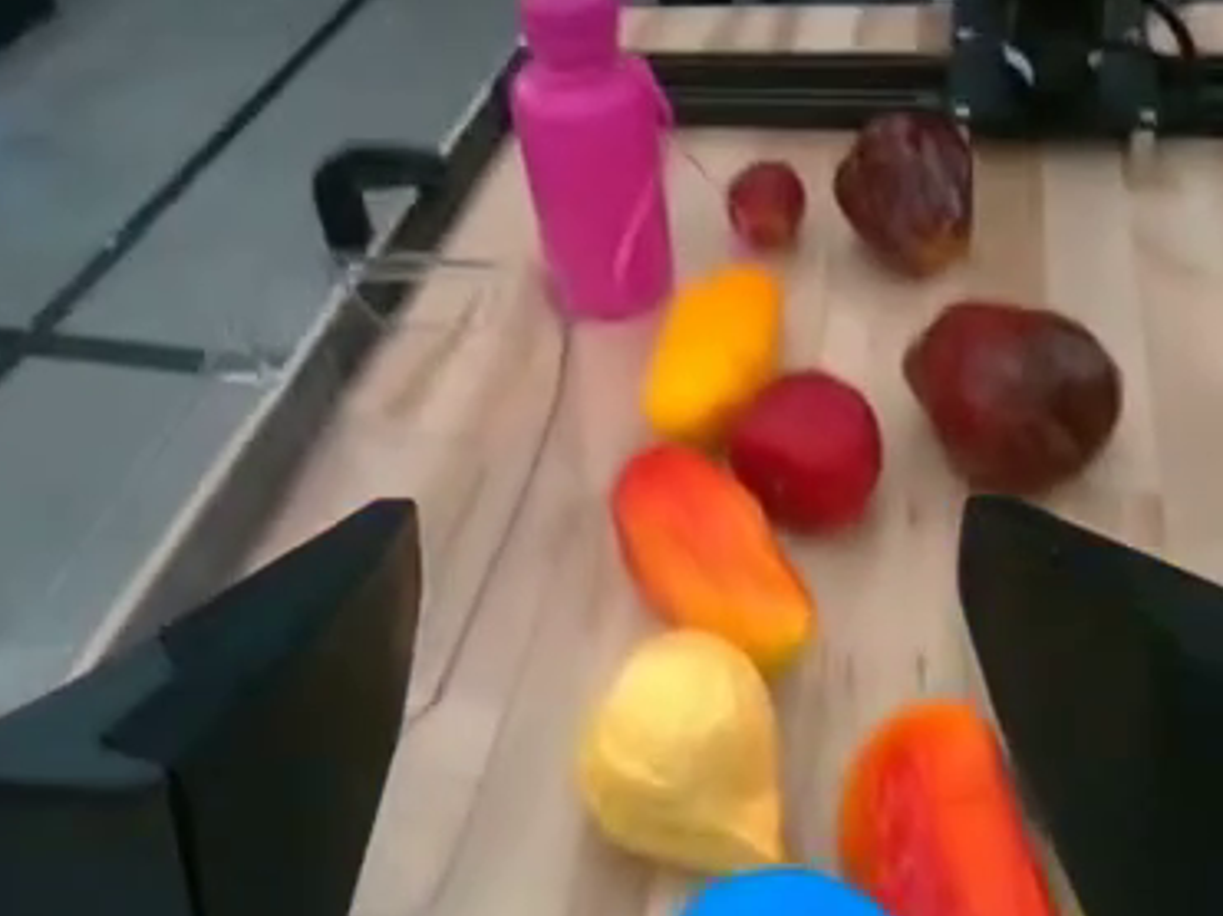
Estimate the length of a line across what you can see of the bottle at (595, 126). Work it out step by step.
Actual size ~ 7.4 cm
Opposite edges: (521, 144), (666, 110)
Size in pixels = sqrt((666 - 521)**2 + (144 - 110)**2) = 149 px
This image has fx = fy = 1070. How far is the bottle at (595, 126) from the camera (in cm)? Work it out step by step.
Distance from the camera = focal length * actual size / size in pixels = 1070 * 7.4 / 149 = 53.1 cm
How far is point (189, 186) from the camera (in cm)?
254.7
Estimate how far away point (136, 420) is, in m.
1.923
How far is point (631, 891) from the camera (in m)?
0.362
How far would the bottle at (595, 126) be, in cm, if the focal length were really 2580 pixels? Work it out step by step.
Distance from the camera = focal length * actual size / size in pixels = 2580 * 7.4 / 149 = 128.1 cm
